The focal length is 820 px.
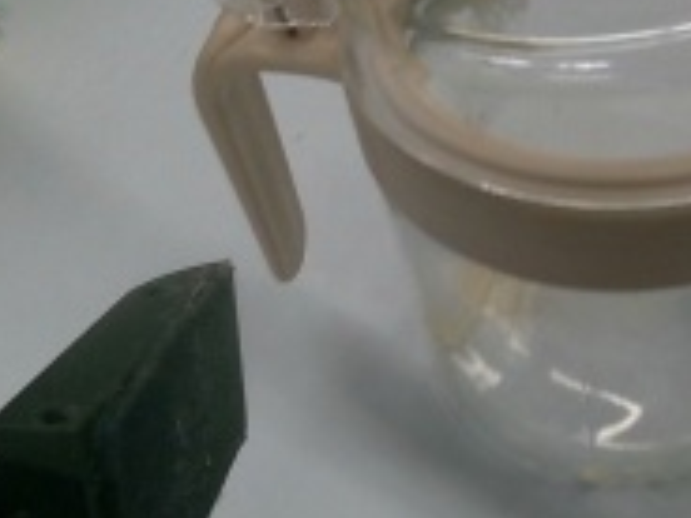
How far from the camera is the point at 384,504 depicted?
16.9cm

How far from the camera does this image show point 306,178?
22.8 centimetres

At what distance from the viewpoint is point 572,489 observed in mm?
160

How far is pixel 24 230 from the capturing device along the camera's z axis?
24.4 centimetres

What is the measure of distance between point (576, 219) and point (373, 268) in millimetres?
115

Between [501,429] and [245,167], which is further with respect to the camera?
[501,429]

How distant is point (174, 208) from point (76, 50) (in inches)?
3.44

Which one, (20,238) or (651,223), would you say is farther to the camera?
(20,238)

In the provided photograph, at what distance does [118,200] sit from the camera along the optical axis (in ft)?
0.79

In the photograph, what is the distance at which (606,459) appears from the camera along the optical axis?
0.16 metres

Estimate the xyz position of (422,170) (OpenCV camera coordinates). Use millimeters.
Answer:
(10, -11, 102)

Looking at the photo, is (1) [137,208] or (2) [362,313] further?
(1) [137,208]

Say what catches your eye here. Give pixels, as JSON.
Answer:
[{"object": "jar", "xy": [617, 140]}]

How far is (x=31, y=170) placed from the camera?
0.846 ft

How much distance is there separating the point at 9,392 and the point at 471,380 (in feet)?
0.37

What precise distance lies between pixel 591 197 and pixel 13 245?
7.54 inches

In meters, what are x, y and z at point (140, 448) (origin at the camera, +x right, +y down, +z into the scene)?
(-0.017, 0.017, 0.075)

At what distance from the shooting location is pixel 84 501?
6.9cm
